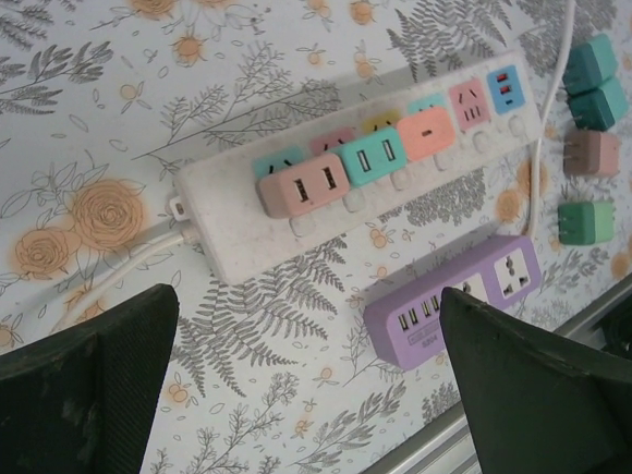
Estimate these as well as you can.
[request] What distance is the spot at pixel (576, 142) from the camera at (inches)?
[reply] 16.1 in
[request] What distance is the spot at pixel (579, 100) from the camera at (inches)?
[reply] 16.4 in
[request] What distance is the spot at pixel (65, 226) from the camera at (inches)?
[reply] 9.8 in
